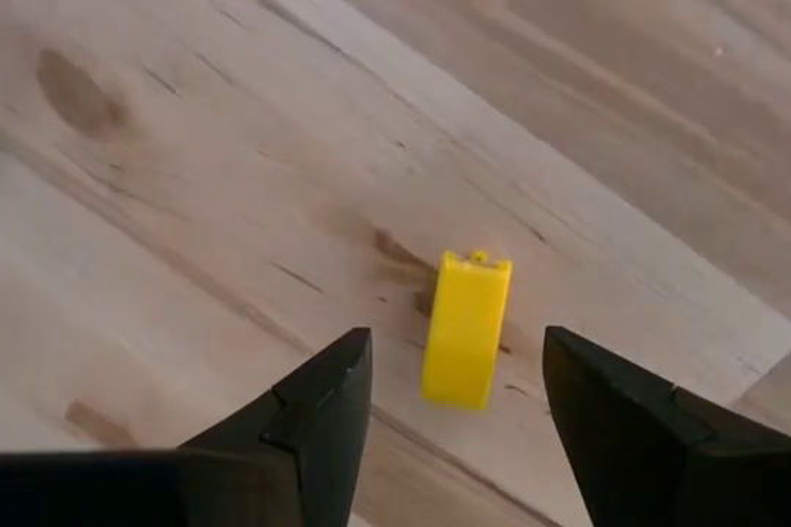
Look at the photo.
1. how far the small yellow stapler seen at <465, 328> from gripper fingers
1.0 centimeters
